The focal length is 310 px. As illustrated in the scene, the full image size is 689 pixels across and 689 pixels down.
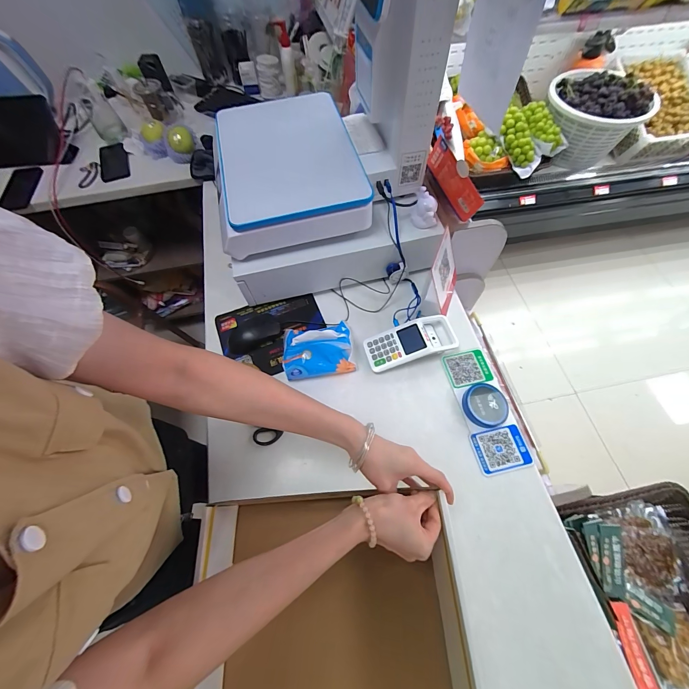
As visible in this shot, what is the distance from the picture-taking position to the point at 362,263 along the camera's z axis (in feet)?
2.01

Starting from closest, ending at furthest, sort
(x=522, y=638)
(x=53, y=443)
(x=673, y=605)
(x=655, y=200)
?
(x=53, y=443) < (x=522, y=638) < (x=673, y=605) < (x=655, y=200)

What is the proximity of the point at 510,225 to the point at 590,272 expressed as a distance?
1.794 ft

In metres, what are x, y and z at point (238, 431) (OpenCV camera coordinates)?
(-0.184, 0.152, 0.538)

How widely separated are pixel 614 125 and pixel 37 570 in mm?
1683

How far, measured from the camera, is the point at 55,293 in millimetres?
216

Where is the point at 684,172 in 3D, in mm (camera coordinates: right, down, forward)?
(1311, -664, 1191)

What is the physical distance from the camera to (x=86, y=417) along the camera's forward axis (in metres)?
0.24

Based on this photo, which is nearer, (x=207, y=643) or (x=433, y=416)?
(x=207, y=643)

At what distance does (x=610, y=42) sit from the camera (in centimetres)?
112.1

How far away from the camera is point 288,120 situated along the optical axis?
2.034 ft

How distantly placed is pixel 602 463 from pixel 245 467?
118.7cm

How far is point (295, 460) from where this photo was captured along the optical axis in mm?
536

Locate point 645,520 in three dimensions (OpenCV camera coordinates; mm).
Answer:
(555, 325, 570)

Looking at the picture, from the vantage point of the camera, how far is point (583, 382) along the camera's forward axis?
1.34 metres

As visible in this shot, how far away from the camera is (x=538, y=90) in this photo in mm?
1339

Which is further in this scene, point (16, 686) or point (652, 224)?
point (652, 224)

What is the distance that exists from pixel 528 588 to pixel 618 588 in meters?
0.25

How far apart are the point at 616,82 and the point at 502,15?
42.64 inches

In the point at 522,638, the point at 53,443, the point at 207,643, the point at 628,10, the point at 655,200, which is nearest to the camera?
the point at 53,443

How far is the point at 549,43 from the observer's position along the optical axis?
3.784 feet

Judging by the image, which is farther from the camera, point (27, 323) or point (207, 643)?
point (207, 643)

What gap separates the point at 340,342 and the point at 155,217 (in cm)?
92.4
